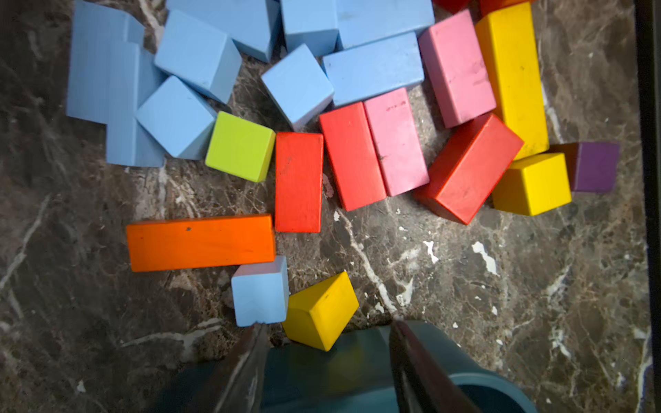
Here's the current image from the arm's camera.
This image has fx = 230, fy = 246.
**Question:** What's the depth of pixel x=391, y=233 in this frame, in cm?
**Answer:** It's about 17.2 cm away.

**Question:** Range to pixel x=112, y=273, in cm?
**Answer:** It's roughly 16.0 cm from the lens.

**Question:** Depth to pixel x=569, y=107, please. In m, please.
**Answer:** Somewhere near 0.172 m.

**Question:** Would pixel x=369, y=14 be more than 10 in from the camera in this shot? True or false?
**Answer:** False.

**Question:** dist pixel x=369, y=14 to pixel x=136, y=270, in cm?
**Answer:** 20.9 cm or so.

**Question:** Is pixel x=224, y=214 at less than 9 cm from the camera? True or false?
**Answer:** False.

